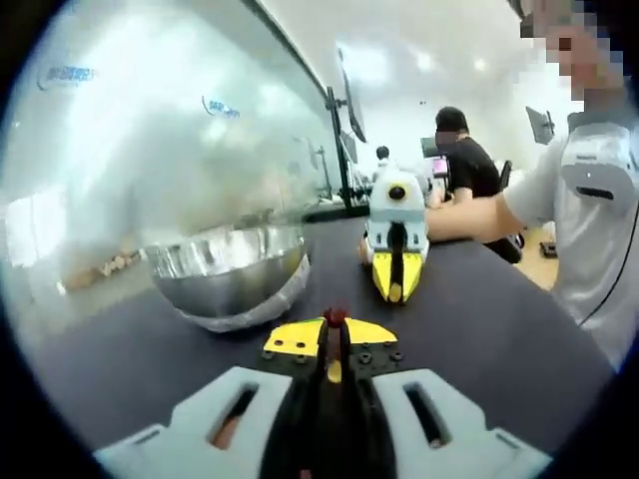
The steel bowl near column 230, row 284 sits 14.6 centimetres from the camera.
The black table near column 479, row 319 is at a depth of 15.5 centimetres.
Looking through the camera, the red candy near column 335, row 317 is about 12.6 centimetres away.
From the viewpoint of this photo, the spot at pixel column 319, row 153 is 209.7 centimetres away.
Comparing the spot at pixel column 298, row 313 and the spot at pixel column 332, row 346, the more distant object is the spot at pixel column 298, row 313.
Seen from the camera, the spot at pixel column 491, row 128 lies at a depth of 261.9 centimetres.
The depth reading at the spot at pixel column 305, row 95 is 173.9 centimetres.
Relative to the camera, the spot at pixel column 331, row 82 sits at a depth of 230.2 centimetres.
